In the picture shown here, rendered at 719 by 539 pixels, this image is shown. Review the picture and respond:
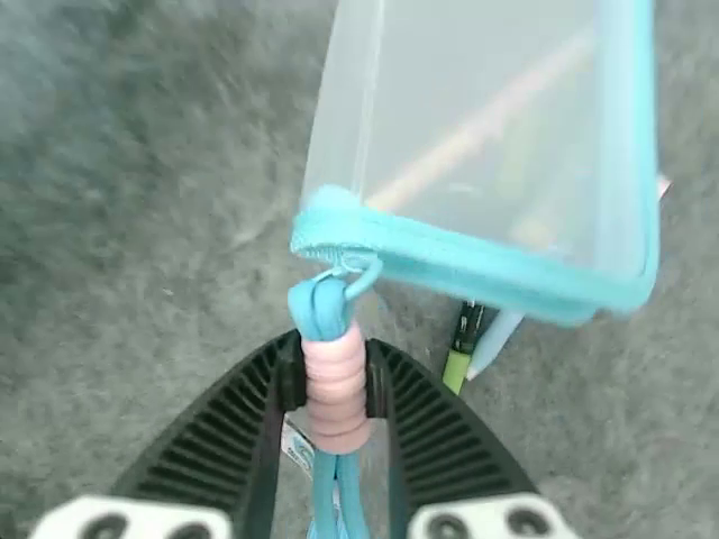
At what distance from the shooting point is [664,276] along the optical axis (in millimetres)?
264

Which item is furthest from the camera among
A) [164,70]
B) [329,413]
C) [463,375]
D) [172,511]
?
[463,375]

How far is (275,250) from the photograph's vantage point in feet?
0.747

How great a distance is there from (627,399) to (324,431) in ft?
0.686

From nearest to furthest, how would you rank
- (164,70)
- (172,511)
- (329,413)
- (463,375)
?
1. (172,511)
2. (329,413)
3. (164,70)
4. (463,375)

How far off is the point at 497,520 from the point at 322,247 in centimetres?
7.7

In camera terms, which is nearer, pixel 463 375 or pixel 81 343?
pixel 81 343

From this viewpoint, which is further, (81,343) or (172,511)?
(81,343)

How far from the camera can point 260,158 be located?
0.222m

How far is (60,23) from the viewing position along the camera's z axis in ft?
0.662

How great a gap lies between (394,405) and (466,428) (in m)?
0.015

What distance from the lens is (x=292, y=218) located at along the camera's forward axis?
227mm

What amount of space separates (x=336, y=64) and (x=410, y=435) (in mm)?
176

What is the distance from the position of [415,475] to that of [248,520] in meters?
0.027

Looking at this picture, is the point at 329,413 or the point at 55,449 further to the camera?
the point at 55,449

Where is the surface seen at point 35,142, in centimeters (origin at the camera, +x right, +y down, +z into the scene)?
(-13.6, -5.2, 20.6)

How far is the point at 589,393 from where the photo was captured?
10.37 inches

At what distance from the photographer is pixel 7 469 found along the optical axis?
218mm

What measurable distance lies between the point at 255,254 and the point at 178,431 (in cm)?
14.2

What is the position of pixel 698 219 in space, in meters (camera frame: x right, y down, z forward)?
(0.170, -0.026, 0.263)

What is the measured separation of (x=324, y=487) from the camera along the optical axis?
13.1cm

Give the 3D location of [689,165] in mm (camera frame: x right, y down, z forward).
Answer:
(162, -53, 259)

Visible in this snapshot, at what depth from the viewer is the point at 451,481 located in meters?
0.084
